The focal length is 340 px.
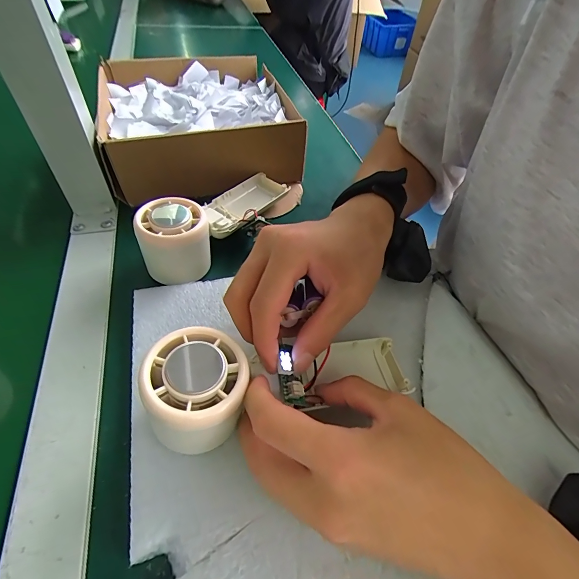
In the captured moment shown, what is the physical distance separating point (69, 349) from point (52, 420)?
0.050m

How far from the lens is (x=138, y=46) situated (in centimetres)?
77.1

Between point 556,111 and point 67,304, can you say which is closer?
point 556,111

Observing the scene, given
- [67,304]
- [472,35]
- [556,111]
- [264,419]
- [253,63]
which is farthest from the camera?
[253,63]

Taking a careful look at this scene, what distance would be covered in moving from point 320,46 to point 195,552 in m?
1.368

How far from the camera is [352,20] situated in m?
1.194

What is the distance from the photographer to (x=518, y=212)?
202 millimetres

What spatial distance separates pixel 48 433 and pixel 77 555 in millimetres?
72

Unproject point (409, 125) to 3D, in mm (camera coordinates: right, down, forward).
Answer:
(113, -154, 317)

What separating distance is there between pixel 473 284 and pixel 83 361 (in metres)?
0.293

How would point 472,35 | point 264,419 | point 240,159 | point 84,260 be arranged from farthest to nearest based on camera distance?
point 240,159 > point 84,260 > point 472,35 > point 264,419

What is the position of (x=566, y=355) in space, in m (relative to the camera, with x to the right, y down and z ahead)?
(0.157, 0.037, 0.192)

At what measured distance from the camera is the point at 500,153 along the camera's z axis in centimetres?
22.1

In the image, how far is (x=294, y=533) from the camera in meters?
0.180

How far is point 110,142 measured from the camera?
0.298 m

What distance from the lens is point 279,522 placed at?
0.601 feet

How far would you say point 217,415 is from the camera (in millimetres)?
167

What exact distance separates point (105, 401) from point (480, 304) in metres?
0.276

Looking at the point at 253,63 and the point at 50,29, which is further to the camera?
the point at 253,63

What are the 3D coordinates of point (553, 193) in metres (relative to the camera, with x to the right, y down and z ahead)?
(0.147, -0.054, 0.188)

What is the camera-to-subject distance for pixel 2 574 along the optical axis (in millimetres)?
168

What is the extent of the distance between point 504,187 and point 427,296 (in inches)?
3.92

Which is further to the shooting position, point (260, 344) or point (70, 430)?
point (70, 430)
